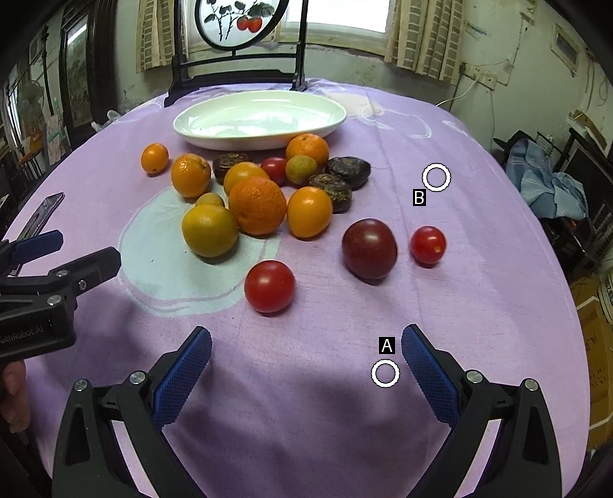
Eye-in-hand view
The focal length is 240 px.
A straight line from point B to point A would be 251 millimeters long.
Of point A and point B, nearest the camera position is point A.
